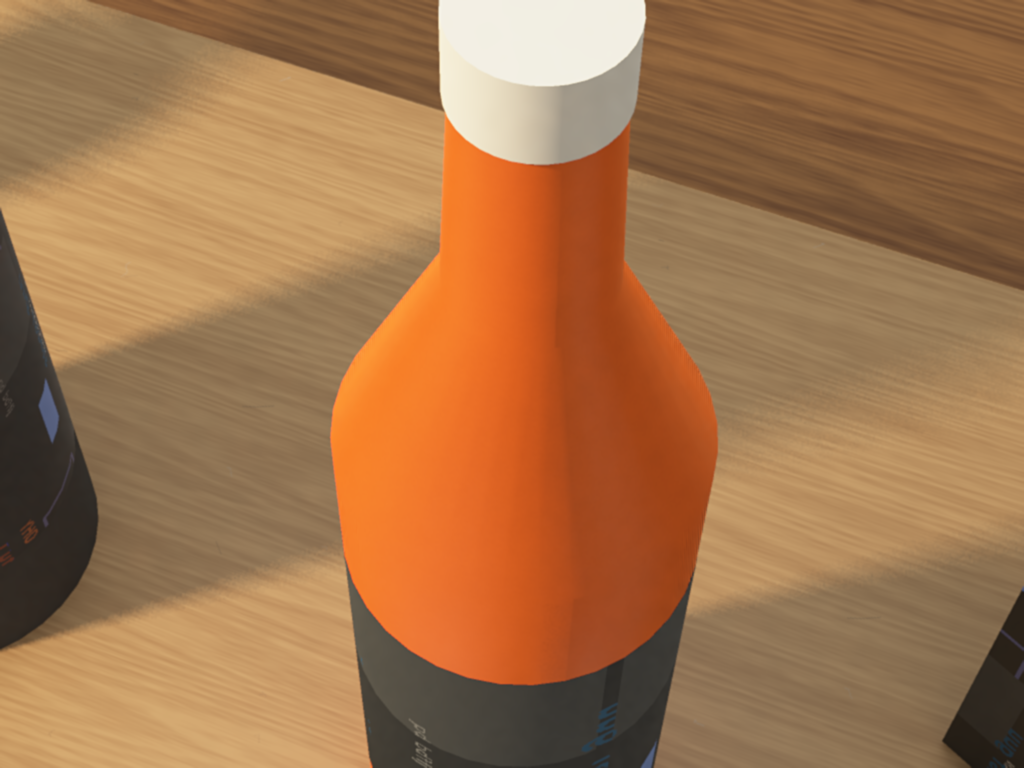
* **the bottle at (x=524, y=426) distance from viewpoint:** 325 mm
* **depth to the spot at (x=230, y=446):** 583 mm
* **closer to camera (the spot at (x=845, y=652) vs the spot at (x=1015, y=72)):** The spot at (x=845, y=652)
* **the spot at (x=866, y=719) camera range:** 536 mm
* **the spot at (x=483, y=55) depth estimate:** 267 mm
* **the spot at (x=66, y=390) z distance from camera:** 593 mm
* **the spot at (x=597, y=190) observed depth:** 289 mm
